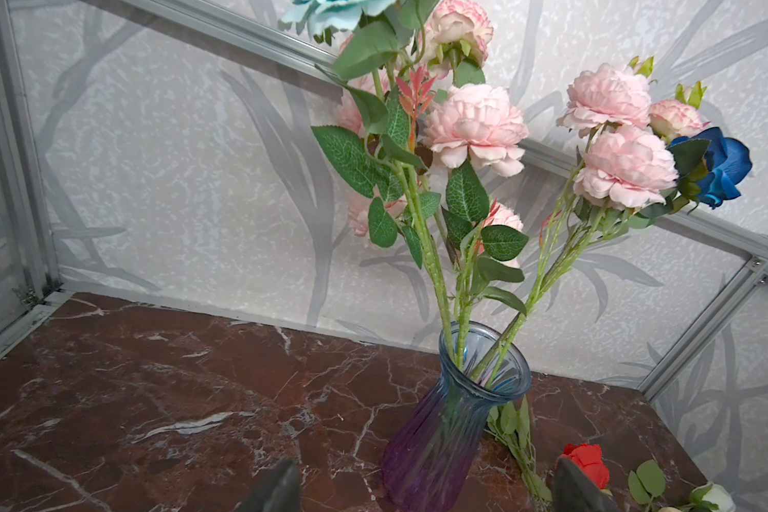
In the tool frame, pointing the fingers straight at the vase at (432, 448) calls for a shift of 11 millimetres to the right and 232 millimetres down.
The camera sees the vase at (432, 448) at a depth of 376 millimetres.
